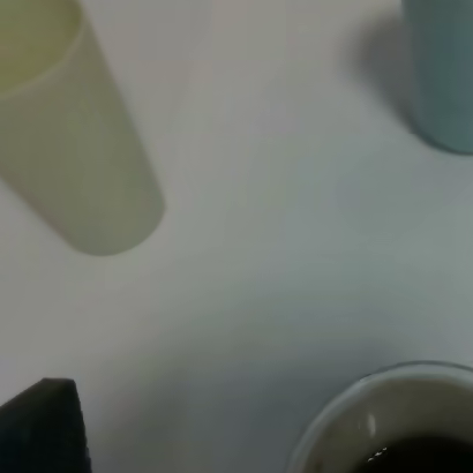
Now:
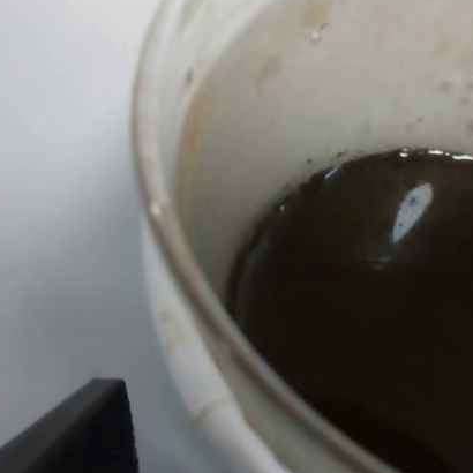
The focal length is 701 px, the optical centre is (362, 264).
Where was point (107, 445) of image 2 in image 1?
on the gripper
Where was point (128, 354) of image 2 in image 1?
out of view
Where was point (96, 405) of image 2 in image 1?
on the gripper
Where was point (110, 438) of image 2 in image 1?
on the gripper
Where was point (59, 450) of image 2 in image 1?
on the gripper
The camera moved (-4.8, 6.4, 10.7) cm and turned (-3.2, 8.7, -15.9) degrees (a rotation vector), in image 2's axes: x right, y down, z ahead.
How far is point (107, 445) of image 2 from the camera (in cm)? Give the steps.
Match in image 1: it moves with the camera, so can't triangulate
Depth ≈ 9.6 cm
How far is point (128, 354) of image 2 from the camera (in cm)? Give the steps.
Match in image 1: out of view, so can't triangulate
Depth ≈ 13.7 cm
